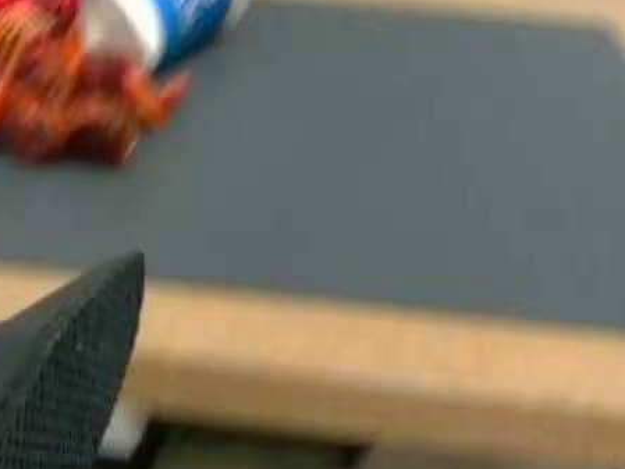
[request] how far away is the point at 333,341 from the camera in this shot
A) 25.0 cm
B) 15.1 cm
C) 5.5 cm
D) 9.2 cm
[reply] A)
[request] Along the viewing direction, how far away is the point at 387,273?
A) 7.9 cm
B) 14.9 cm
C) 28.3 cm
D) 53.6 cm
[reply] C)
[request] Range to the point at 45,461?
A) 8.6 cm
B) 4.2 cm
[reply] A)
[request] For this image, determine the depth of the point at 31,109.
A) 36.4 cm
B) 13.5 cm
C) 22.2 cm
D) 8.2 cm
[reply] A)
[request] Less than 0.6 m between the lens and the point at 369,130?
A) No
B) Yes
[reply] B)
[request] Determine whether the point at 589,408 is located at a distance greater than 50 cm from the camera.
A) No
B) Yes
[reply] A)
